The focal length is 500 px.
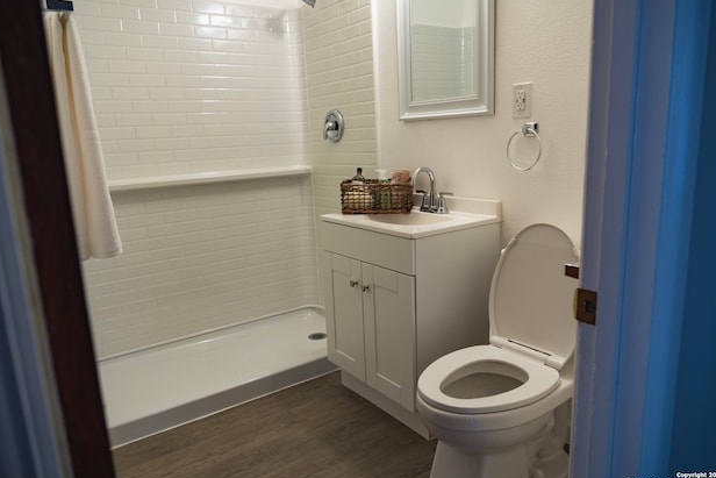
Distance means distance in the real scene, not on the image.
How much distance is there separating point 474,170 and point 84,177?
1.51 metres

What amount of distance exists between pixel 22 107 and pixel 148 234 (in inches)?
102

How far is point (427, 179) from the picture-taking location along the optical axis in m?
2.42

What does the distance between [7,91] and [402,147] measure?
2.21 m

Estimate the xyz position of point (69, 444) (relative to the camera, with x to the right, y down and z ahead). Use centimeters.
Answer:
(-26, 19, 45)

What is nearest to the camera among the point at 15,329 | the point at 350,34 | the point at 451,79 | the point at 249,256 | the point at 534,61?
the point at 15,329

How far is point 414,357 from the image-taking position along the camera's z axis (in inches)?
78.5

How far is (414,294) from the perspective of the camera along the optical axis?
1.94 metres

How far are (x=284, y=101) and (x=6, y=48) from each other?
2.87 meters

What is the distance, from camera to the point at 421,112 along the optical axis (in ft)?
7.71

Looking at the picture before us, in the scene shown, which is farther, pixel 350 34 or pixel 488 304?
pixel 350 34

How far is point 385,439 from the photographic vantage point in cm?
211

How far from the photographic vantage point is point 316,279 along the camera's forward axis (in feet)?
11.3

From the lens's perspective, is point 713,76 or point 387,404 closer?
point 713,76

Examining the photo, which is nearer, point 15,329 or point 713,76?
point 15,329

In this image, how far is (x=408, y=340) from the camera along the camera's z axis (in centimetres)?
200

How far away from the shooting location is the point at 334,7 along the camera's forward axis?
2754 mm

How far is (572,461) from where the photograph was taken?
3.24ft

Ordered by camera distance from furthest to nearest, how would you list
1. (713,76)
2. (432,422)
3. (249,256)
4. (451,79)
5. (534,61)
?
(249,256)
(451,79)
(534,61)
(432,422)
(713,76)

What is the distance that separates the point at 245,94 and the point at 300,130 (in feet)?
1.35

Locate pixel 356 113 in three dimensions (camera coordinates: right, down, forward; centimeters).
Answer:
(-1, -68, 273)

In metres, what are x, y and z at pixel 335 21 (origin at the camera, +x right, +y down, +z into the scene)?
(-0.13, -1.20, 2.78)

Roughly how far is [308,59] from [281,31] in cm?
23
